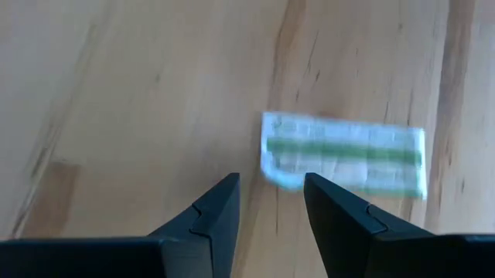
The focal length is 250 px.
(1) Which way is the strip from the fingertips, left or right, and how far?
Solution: 0.035 metres right.
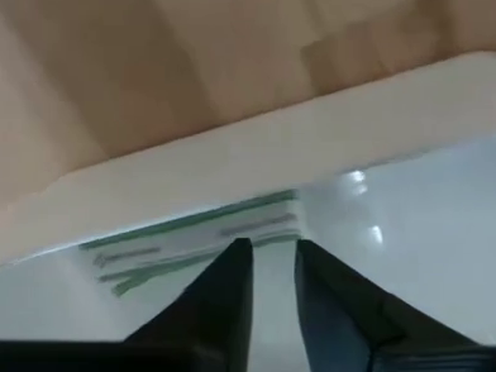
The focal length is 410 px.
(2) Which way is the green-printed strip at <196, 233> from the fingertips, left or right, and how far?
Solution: 0.027 metres left.
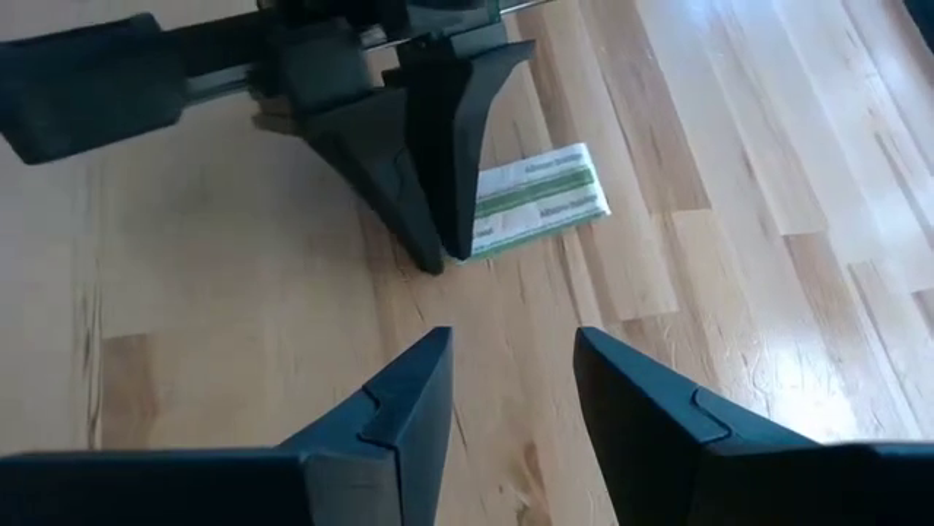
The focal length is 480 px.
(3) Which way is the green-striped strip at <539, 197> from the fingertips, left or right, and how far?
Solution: 0.017 metres right.
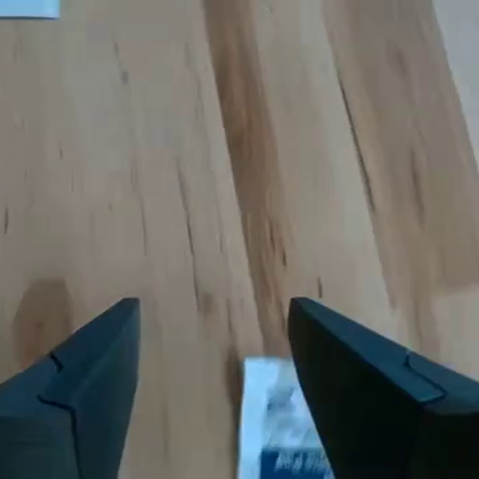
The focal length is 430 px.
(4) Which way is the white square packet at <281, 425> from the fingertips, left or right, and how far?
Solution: 0.021 metres right.
